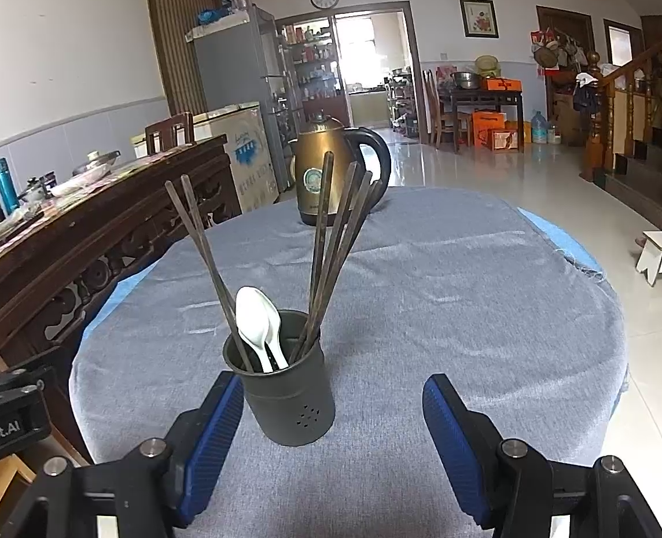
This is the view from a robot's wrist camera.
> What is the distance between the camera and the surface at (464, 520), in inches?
Around 7.9 in.
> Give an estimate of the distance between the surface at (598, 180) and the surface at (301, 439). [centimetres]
Around 333.3 cm.
